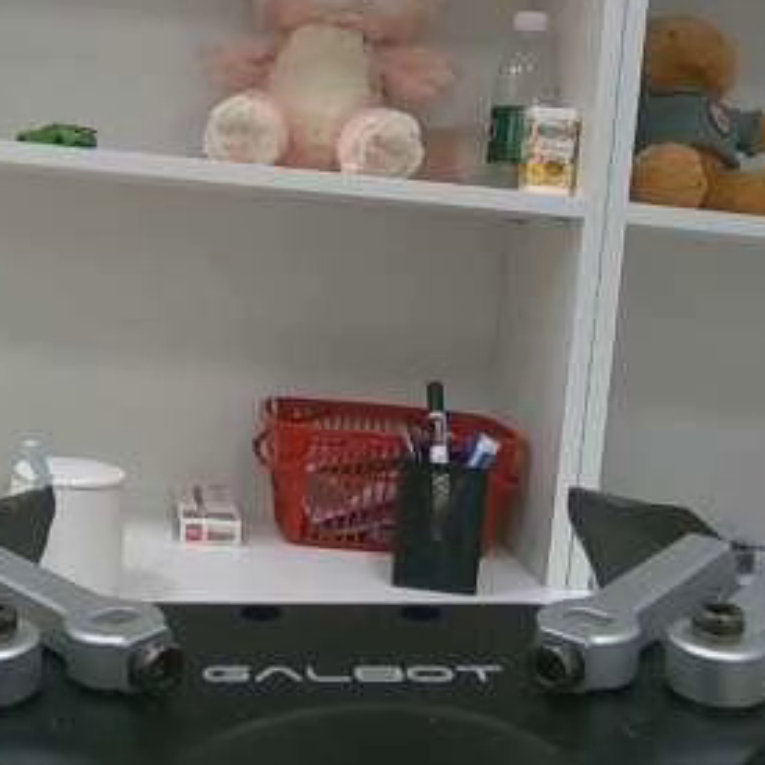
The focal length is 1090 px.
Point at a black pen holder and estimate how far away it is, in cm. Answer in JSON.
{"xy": [436, 550], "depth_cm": 91.2}
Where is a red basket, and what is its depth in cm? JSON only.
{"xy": [333, 453], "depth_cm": 99.4}
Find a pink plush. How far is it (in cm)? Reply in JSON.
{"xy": [333, 70], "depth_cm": 103.3}
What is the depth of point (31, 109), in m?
1.148
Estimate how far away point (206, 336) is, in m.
1.165
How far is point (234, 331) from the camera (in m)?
1.166
